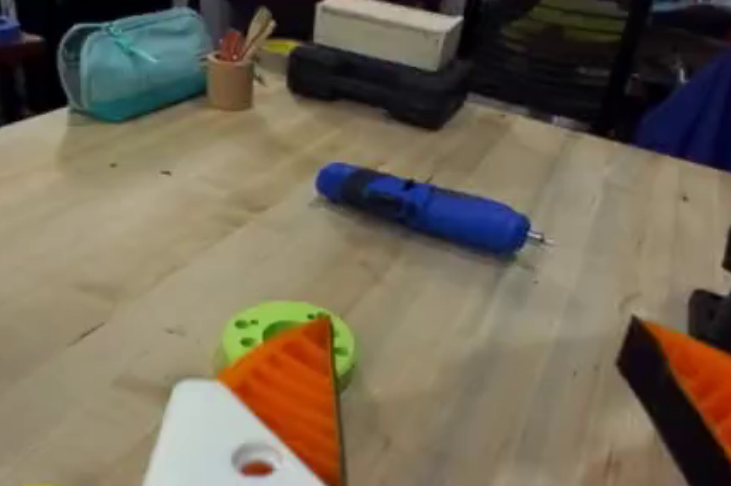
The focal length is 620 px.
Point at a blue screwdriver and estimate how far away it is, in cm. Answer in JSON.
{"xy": [452, 214], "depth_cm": 57.0}
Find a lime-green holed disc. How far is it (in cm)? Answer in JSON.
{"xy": [269, 317], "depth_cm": 42.8}
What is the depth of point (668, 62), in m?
1.641
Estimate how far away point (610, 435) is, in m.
0.404
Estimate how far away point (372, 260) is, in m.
0.544
